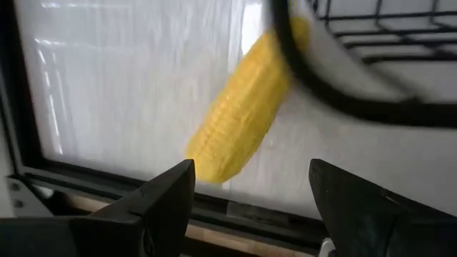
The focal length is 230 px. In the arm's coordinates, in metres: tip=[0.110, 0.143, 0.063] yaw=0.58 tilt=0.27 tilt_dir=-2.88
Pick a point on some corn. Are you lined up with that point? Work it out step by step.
Corn: at (243, 107)
Going straight down, the gripper lands at: (267, 134)
Error right in the image ≈ -0.011 m
Error up in the image ≈ 0.025 m
Image right, in the arm's axes = (cos(yaw), sin(yaw)) = (cos(0.58), sin(0.58)) = (0.836, 0.548)
Image up, in the arm's axes = (-sin(yaw), cos(yaw)) = (-0.548, 0.836)
Move = error right × image right + error up × image up = -0.011 × (0.836, 0.548) + 0.025 × (-0.548, 0.836) = (-0.023, 0.015) m
Target = tip + move = (0.110, 0.143) + (-0.023, 0.015) = (0.087, 0.158) m
Distance to move = √((-0.023)² + 0.015²) = 0.027 m
Lined up (within 0.02 m)? 0.027 ≥ 0.02, so no
